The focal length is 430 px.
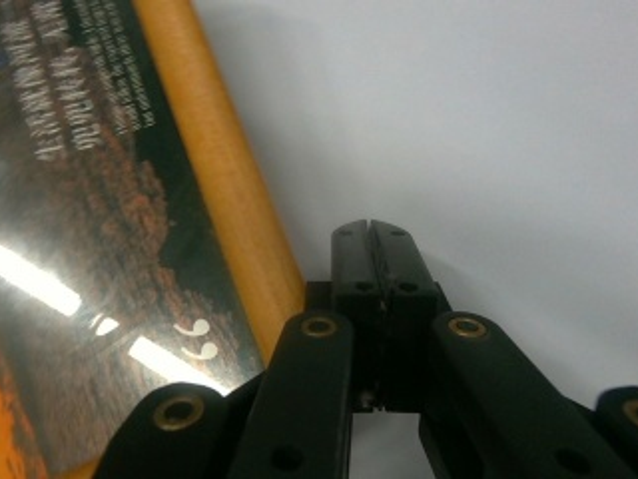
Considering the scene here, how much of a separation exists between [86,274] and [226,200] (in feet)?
0.127

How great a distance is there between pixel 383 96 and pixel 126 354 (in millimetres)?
115

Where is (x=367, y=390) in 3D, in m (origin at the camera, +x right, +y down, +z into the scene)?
(0.009, 0.028, 0.079)

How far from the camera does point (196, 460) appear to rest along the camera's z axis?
50 mm

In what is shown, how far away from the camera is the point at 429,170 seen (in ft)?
0.452

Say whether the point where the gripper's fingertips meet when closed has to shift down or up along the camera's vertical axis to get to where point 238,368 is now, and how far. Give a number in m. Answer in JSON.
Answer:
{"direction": "down", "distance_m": 0.019}

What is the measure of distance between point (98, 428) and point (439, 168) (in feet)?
0.379

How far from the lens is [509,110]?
5.74 inches

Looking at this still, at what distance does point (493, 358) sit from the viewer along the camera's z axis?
0.063m

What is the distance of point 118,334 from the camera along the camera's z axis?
104mm

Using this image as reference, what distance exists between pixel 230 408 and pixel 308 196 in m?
0.085

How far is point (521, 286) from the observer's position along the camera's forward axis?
11.8 centimetres

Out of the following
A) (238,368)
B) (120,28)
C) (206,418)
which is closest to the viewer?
(206,418)

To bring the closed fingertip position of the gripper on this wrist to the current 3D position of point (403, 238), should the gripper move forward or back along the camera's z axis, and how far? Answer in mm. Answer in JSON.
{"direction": "back", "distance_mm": 19}

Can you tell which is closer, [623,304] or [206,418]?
[206,418]

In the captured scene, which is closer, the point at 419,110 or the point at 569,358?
the point at 569,358

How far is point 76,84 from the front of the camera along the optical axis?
12.1cm

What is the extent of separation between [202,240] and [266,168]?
0.042 meters

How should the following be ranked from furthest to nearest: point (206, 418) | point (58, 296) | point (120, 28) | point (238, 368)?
1. point (120, 28)
2. point (58, 296)
3. point (238, 368)
4. point (206, 418)

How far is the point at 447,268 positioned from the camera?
123 millimetres

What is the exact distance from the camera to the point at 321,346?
0.066m

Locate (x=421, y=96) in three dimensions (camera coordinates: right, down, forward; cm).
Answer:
(3.6, -5.0, 15.2)

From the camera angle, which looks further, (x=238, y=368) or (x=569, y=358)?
(x=569, y=358)

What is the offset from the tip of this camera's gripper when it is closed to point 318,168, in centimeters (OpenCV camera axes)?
(-1.1, -3.0, 2.9)

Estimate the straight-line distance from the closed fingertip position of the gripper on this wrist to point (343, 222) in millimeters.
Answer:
23

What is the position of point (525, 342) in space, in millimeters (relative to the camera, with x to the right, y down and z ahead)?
(54, 27, 112)

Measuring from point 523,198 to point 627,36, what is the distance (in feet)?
0.280
